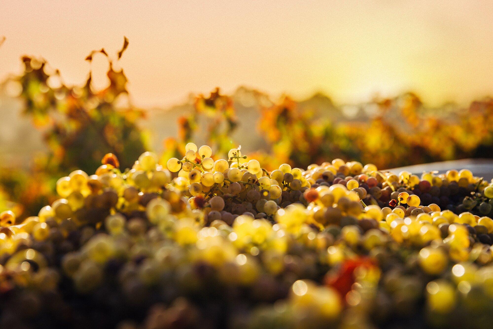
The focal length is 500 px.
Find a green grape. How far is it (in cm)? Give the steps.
Pixel: (440, 296)
Edge pixels: (435, 281), (445, 312)
Size in pixels = √((445 − 435)² + (312 − 281)²) = 33 px
Actual size ≈ 1.6 cm
Depth = focal length × actual size ÷ size in pixels = 500 × 1.6 ÷ 33 = 24.2 cm
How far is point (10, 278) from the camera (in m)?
0.274
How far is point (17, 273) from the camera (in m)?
0.274
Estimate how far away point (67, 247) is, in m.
0.309
